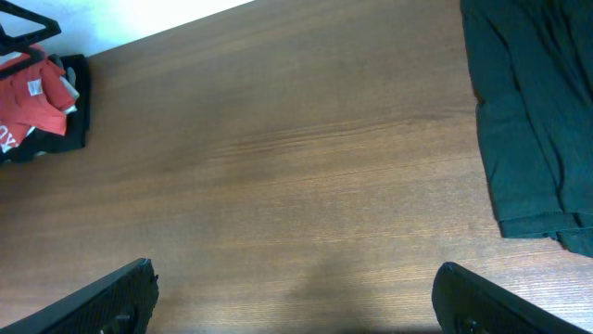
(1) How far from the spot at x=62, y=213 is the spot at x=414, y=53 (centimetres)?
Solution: 82.2cm.
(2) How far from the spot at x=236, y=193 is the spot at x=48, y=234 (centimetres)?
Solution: 46.8cm.
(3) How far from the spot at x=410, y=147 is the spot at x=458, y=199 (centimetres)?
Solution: 10.7cm.
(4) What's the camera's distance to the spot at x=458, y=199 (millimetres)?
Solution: 437mm.
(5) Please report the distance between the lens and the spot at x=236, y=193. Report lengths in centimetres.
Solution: 55.5cm.
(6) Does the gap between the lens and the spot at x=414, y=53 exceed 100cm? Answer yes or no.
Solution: No.
